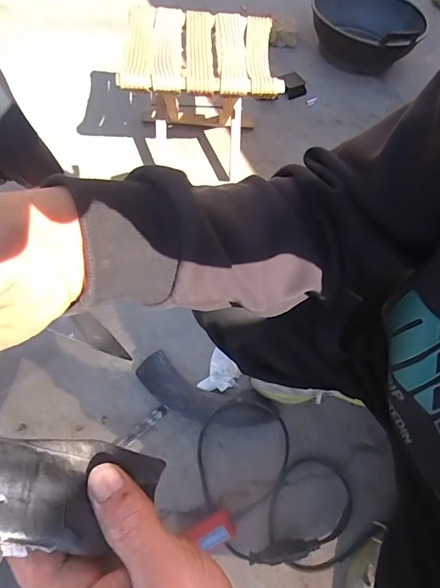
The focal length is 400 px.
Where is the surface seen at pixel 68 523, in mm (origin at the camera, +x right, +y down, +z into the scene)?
(-69, 104, 187)

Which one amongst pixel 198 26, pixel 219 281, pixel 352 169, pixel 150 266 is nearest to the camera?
pixel 150 266

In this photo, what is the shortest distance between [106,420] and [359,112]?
43.49 inches

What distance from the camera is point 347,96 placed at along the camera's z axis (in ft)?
3.846

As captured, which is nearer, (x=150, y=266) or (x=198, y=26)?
(x=150, y=266)

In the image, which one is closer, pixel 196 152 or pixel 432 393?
pixel 432 393

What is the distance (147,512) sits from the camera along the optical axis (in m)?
0.187

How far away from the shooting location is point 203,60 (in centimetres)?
76.1

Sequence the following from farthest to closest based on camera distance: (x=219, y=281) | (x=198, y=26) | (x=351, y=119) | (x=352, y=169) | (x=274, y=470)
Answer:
(x=351, y=119) → (x=198, y=26) → (x=274, y=470) → (x=352, y=169) → (x=219, y=281)

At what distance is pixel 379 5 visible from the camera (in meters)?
1.163

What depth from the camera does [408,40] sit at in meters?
1.097

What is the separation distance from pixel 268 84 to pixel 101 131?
0.478m

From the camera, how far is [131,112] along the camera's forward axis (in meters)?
1.050

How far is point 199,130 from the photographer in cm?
107.1

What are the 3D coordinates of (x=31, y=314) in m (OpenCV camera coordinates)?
(-0.090, 0.009, 0.192)

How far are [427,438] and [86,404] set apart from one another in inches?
22.04

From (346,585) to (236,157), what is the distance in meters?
0.866

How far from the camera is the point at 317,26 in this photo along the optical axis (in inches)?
47.70

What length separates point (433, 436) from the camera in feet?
1.012

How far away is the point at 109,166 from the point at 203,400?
0.631 metres

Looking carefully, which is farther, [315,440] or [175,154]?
[175,154]

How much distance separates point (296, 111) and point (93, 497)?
1.188 meters

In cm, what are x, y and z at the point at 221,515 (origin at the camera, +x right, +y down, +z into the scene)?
(0.3, 33.3, 61.2)
